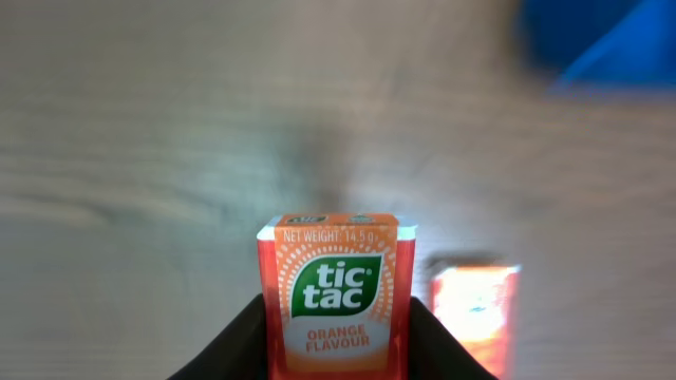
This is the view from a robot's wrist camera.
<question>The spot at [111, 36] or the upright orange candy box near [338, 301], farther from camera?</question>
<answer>The spot at [111, 36].</answer>
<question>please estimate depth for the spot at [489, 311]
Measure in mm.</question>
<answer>Approx. 198 mm.</answer>
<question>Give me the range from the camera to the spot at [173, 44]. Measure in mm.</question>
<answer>Approx. 190 mm.</answer>
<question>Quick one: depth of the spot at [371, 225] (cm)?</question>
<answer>Approx. 7.9 cm.</answer>
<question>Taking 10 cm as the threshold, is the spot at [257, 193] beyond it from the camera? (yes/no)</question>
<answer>Yes.</answer>
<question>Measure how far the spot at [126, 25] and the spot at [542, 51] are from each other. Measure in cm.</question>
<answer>Approx. 23.7 cm.</answer>
